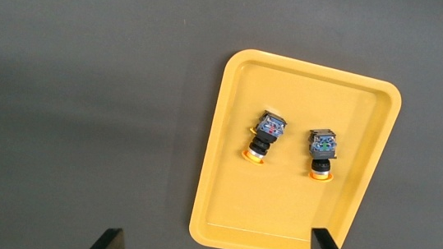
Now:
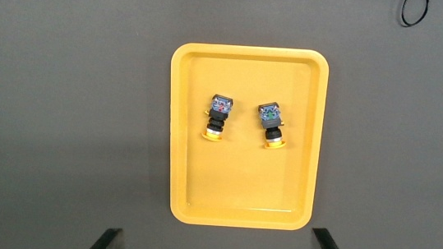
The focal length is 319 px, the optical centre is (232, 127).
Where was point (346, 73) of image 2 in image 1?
[412, 110]
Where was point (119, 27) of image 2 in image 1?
[164, 11]
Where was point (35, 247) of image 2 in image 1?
out of view
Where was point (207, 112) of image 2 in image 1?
[253, 130]
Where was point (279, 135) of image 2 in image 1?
[328, 168]
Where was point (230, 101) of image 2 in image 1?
[283, 124]
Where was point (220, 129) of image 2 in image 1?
[264, 152]
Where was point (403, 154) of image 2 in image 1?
out of view
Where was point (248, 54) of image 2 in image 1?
[316, 74]
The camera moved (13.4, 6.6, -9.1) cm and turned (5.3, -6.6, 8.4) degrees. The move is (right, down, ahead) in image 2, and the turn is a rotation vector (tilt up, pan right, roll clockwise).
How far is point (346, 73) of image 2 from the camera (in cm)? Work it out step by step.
Match in image 1: (412, 110)
Lens distortion: small
With the camera's turn undone = (412, 110) rotated by (-5.3, 6.6, -8.4) degrees = (460, 108)
Disparity in x = 460 - 346 = 114 px
Pixels from centre = 460 - 232 = 228 px
Depth = (focal length · move right - pixels from centre · move ahead) / disparity = (319 · 13.4 - 228 · (-9.1)) / 114 = (4274.6 - (-2074.8)) / 114 = 6349.4 / 114 = 55.7 cm
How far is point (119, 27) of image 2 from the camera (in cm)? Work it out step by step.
Match in image 1: (164, 11)
Lens distortion: small
With the camera's turn undone = (164, 11) rotated by (-5.3, 6.6, -8.4) degrees = (190, 53)
Disparity in x = 190 - 119 = 71 px
Pixels from centre = 190 - 232 = -42 px
Depth = (focal length · move right - pixels from centre · move ahead) / disparity = (319 · 13.4 - (-42) · (-9.1)) / 71 = (4274.6 - 382.2) / 71 = 3892.4 / 71 = 54.8 cm
